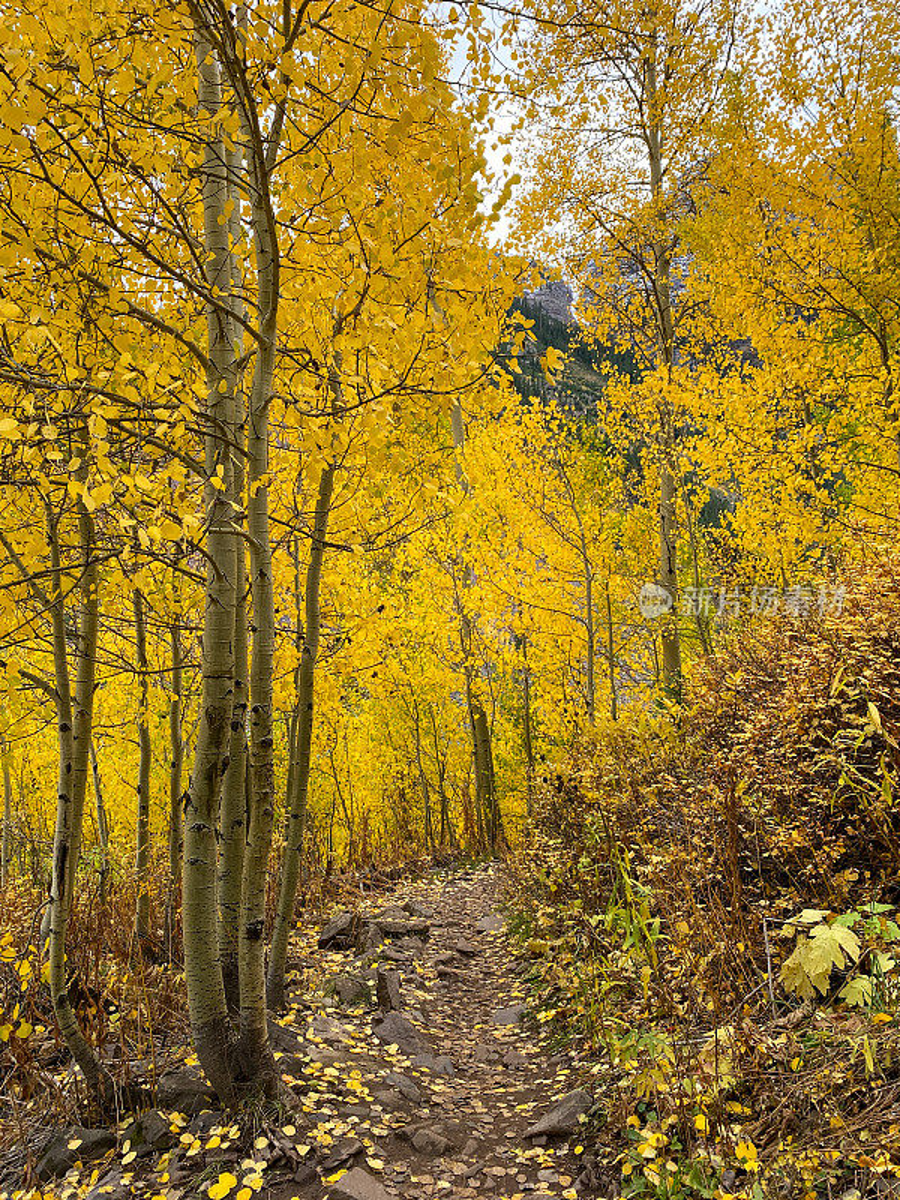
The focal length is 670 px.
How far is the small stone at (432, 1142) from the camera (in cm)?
281.8
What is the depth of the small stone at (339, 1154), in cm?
262.1
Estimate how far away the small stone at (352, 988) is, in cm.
428.9
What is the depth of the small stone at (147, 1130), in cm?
270.5
